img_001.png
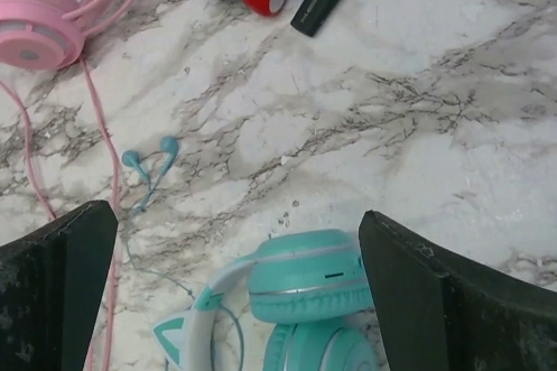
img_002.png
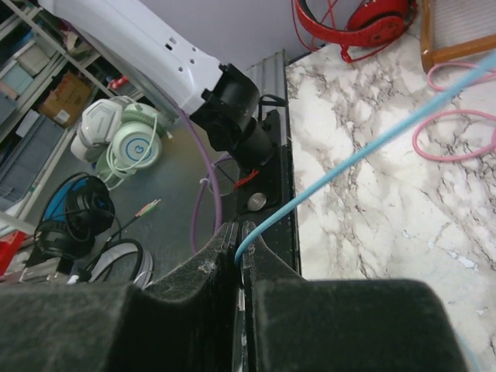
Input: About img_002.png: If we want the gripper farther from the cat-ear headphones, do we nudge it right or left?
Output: left
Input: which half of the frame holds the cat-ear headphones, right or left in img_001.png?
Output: left
